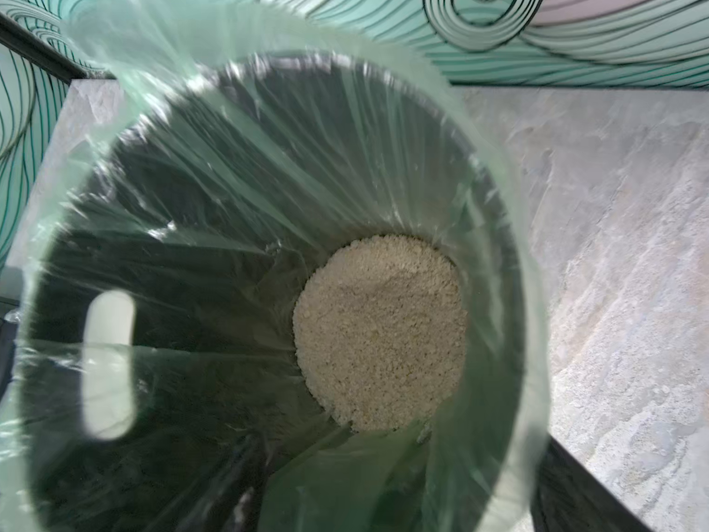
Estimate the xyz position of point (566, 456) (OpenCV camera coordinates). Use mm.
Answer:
(54, 45, 74)

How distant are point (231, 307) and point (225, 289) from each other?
0.015 m

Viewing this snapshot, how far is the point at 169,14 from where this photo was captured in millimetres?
144

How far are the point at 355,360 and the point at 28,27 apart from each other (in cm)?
72.7

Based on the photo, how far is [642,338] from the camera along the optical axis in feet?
0.864

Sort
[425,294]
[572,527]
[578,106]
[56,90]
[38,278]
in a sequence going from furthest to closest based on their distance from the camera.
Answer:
1. [56,90]
2. [578,106]
3. [425,294]
4. [38,278]
5. [572,527]

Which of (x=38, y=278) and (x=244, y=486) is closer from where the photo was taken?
(x=244, y=486)

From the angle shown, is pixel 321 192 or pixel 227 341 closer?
pixel 321 192

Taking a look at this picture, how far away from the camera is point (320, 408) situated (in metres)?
0.297

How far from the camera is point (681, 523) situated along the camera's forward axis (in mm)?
234

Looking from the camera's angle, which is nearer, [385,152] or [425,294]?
[385,152]

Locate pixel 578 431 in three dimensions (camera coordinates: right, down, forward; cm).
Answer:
(20.8, 14.2, 26.9)

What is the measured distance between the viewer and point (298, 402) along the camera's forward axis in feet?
0.903

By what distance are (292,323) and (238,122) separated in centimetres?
20.1

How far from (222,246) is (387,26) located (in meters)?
0.312

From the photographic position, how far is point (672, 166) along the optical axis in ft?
0.915

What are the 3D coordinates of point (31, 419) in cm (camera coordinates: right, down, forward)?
(-12.7, 5.7, 14.0)

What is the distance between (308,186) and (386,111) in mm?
86

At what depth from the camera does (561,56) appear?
315 mm

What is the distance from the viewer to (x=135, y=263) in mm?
178

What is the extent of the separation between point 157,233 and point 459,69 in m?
0.370

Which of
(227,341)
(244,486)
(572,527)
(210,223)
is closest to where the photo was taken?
(572,527)

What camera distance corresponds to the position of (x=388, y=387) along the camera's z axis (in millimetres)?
298
